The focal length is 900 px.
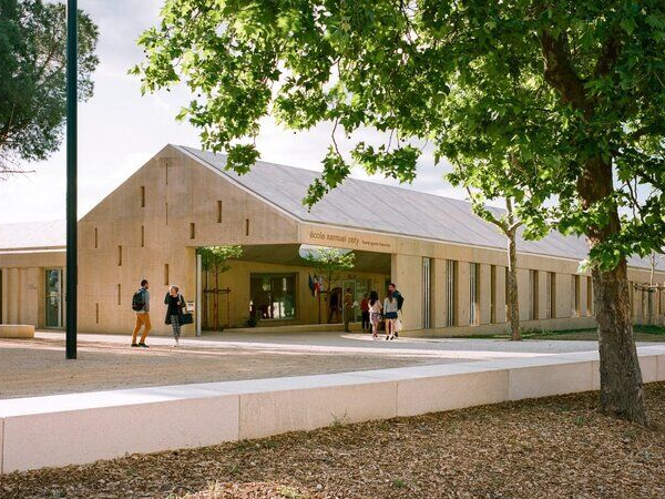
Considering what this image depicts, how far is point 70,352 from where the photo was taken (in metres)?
19.4

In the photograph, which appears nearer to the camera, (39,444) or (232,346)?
(39,444)

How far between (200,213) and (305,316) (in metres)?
14.6

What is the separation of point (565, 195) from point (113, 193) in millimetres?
26289

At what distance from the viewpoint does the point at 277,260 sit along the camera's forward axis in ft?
138

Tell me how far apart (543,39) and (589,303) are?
1662 inches

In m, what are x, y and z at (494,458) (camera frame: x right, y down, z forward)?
(1.47, 1.89, 8.22)

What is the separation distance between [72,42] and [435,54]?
11212mm

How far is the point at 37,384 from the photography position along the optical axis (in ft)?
46.5

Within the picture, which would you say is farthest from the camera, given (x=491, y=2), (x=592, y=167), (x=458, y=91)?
(x=458, y=91)

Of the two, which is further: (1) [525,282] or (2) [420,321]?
(1) [525,282]

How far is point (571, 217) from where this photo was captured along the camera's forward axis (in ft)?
30.8

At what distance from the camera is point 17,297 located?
3881 cm

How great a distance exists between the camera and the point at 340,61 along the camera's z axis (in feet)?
35.4

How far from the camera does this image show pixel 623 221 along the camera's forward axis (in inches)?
406

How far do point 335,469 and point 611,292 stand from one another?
5.21 metres

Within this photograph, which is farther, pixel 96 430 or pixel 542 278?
pixel 542 278

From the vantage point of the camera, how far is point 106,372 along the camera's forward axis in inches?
646

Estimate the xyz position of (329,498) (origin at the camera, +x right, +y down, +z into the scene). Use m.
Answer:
(-0.02, 1.78, 6.44)

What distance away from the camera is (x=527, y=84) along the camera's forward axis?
15.1 metres

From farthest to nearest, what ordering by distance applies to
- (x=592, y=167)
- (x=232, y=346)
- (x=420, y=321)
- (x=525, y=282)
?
(x=525, y=282)
(x=420, y=321)
(x=232, y=346)
(x=592, y=167)

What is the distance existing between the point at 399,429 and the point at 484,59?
430 centimetres

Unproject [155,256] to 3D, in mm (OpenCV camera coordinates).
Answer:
(-6513, 266, 32830)
